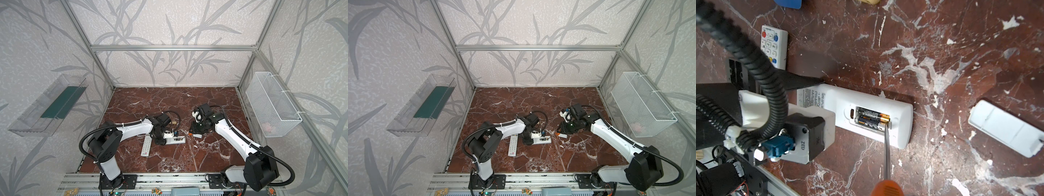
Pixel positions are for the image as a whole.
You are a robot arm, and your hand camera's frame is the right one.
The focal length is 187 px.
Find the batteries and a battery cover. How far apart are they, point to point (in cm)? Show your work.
Batteries: pixel (872, 118), depth ≈ 21.6 cm
Battery cover: pixel (1007, 129), depth ≈ 17.2 cm
Offset in the image plane ≈ 12.8 cm
Depth offset = 21.6 − 17.2 = 4.4 cm
Straight-line distance = √(offset in the image plane² + depth offset²) = √(12.8² + 4.4²) = 13.5 cm
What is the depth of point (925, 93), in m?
0.20
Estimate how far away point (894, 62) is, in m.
0.22
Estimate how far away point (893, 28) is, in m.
0.21
